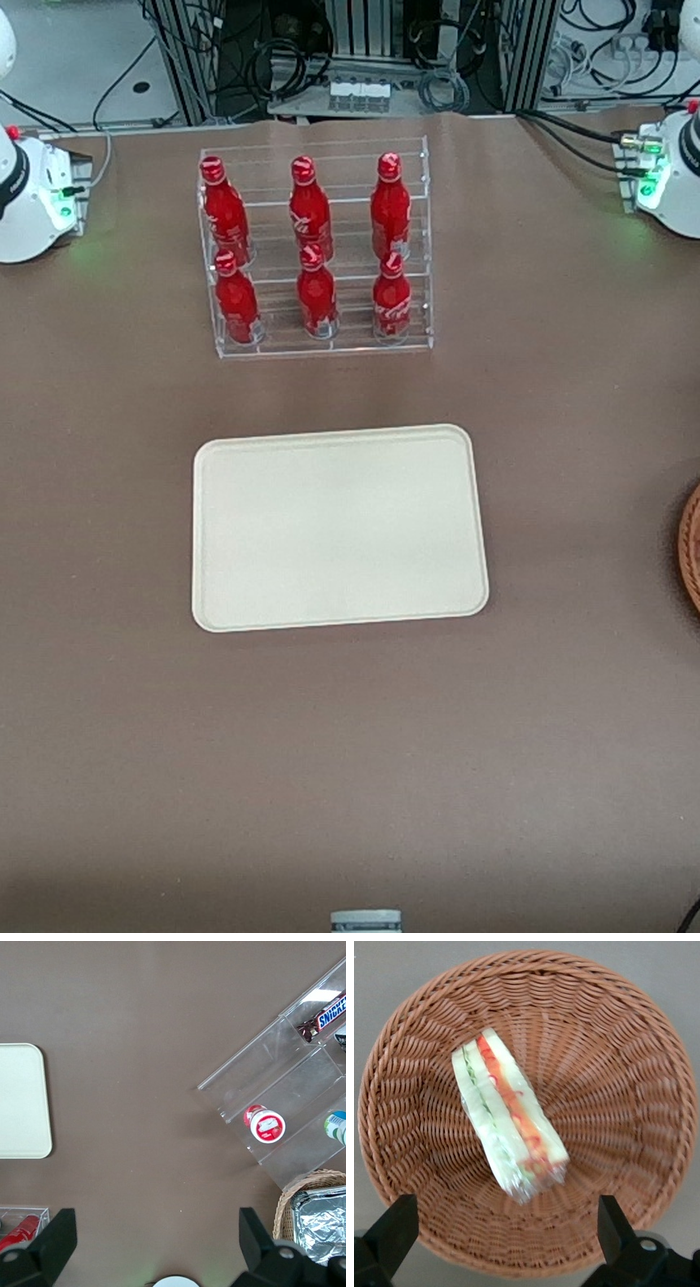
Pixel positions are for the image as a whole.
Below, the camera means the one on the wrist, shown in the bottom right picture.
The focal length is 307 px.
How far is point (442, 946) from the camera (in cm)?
28.5
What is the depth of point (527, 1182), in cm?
19.2
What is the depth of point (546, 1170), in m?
0.194
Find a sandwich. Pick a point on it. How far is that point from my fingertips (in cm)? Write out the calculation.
Where the fingertips would meet: at (510, 1199), depth ≈ 16.3 cm
Sandwich: at (508, 1114), depth ≈ 21.6 cm
Forward = object depth - fingertip depth = 21.6 - 16.3 = 5.3 cm
Right of the fingertips ≈ -0.5 cm
Down from the fingertips ≈ -4.3 cm
Straight-line distance = √(forward² + right² + down²) = √(5.3² + (-0.5)² + (-4.3)²) = 6.8 cm
